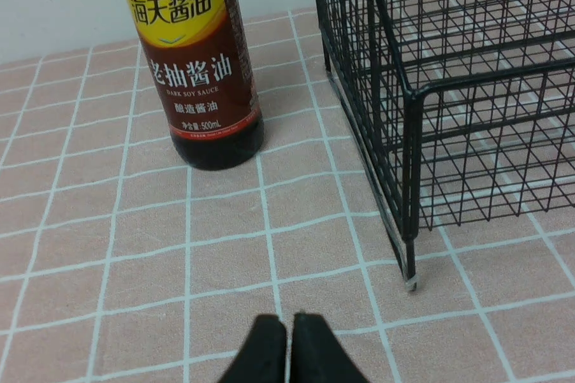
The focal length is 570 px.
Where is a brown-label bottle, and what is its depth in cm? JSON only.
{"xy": [185, 7], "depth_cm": 30.1}
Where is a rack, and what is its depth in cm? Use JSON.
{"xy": [505, 74], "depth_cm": 20.7}
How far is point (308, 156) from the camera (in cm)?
38.2
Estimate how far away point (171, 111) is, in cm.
35.7
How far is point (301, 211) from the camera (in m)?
0.344
